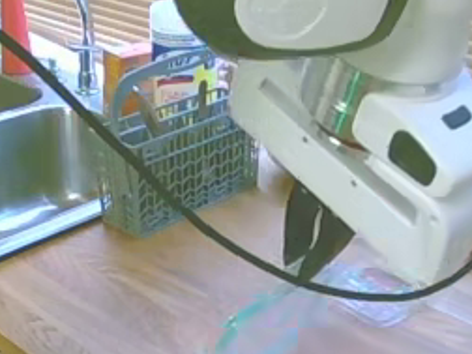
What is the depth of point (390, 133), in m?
0.393
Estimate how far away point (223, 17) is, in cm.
31.8
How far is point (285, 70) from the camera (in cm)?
46.3
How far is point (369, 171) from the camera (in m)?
0.444
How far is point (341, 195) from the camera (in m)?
0.469
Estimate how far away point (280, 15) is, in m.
0.319
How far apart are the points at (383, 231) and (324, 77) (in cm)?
10.7
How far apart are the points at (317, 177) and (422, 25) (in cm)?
14.4
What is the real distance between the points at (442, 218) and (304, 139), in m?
0.114
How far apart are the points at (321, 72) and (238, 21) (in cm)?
9.6
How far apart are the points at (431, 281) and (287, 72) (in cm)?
15.8
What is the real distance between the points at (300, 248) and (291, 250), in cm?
1.2
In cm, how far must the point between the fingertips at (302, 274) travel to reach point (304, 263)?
3.0
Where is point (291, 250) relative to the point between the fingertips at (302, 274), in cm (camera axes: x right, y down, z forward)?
-1.0, -1.9, -2.2
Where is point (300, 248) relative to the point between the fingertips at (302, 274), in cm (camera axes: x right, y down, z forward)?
-0.4, -2.1, -3.2
